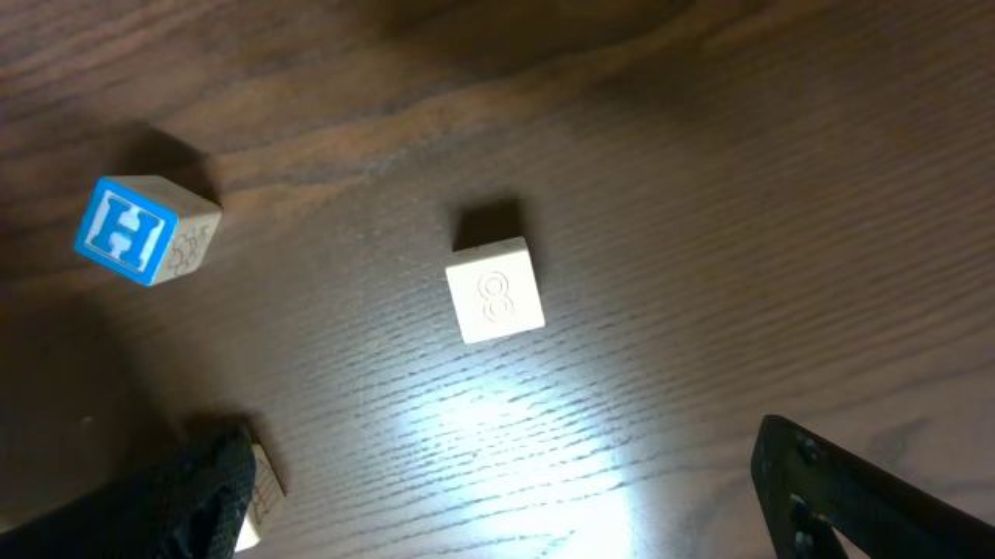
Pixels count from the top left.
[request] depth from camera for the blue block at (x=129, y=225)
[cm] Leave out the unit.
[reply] 17.7
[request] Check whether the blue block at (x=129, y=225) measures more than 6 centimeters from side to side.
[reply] No.
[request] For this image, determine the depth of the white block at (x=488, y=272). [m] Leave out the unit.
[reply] 0.178
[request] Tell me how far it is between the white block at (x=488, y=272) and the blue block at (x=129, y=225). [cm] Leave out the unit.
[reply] 12.8
